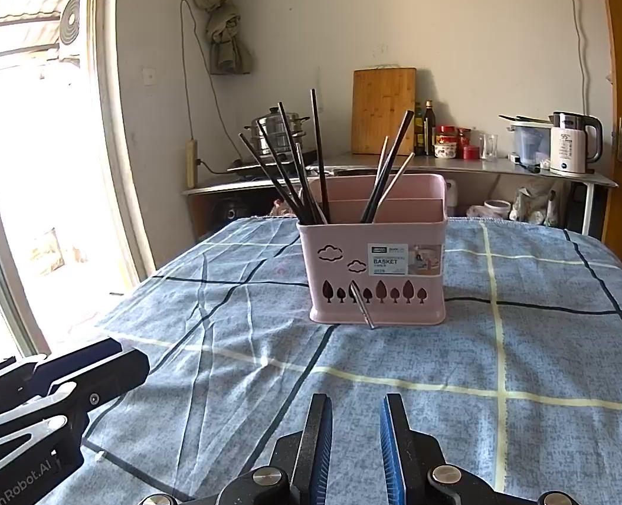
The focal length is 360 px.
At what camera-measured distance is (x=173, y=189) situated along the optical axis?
5.330 ft

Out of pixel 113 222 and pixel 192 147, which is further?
pixel 192 147

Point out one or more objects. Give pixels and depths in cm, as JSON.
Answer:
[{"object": "cutting board", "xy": [383, 111], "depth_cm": 162.0}, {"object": "pink utensil basket", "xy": [377, 279], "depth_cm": 35.8}, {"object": "thin metal utensil", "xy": [361, 304], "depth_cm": 36.9}, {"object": "blue checked cloth", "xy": [560, 342], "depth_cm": 27.9}, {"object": "kettle", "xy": [569, 143], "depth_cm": 100.1}]

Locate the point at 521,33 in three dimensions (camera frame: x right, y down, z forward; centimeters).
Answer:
(90.7, -107.9, 125.6)

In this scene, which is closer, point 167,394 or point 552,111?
point 167,394

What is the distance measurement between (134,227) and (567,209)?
1968mm

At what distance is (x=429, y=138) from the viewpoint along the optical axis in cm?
158.0

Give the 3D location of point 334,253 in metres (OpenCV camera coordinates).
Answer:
(0.023, 0.001, 0.360)

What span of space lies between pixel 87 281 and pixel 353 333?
3.202 meters

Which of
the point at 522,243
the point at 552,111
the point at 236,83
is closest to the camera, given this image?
the point at 522,243

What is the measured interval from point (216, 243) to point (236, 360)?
1.322ft

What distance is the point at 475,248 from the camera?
52.9 centimetres

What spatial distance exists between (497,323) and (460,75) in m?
1.538

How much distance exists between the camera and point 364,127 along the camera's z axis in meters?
1.688

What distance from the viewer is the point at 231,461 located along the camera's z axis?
0.225 metres

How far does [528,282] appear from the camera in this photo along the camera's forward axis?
1.318 feet

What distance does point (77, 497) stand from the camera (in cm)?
19.0

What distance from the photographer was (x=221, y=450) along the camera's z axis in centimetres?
23.5
